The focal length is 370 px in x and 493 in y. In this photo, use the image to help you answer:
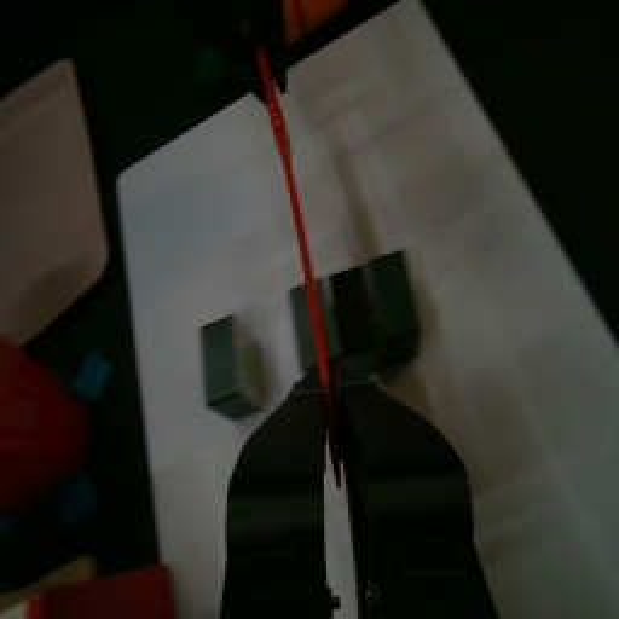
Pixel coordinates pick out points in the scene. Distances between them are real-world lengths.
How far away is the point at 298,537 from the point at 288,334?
0.15 metres

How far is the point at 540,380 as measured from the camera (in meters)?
0.18

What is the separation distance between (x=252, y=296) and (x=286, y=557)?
0.576 feet

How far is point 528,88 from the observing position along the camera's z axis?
236 mm

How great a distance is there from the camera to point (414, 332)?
173 mm

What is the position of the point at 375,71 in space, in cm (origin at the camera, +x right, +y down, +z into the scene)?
(4.7, -13.2, 27.2)

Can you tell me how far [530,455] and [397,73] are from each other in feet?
0.67

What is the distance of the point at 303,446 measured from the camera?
0.276 ft

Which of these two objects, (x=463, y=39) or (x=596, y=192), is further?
(x=463, y=39)

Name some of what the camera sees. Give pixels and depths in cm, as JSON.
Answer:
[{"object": "larger block", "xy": [363, 310], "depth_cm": 18.1}]

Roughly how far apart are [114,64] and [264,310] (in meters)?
0.29

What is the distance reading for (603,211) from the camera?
199 millimetres

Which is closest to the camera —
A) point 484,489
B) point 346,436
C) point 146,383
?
point 346,436

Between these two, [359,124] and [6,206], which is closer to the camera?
[359,124]

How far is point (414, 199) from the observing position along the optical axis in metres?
0.23

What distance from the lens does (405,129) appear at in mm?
249

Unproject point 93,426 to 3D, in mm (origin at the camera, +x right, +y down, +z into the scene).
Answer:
(-142, 57, 241)

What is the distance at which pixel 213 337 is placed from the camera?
19.8 cm
